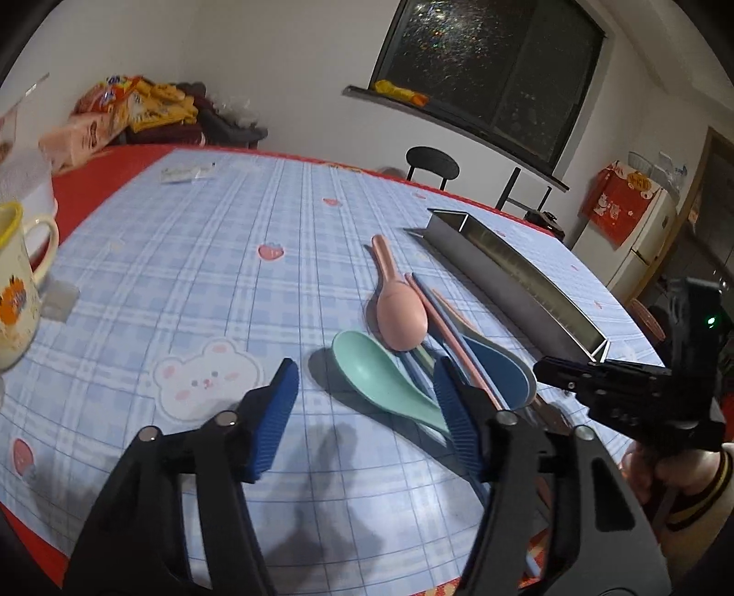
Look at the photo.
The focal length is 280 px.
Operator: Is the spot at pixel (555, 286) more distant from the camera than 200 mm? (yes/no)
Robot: yes
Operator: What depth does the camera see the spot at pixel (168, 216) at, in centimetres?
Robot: 24.3 cm
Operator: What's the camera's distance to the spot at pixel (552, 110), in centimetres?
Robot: 125.6 cm
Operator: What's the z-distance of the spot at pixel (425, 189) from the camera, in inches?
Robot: 23.4 in
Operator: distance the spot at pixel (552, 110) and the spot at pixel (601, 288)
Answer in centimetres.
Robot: 150.7 cm
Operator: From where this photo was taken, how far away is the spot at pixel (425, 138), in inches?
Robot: 47.7 in
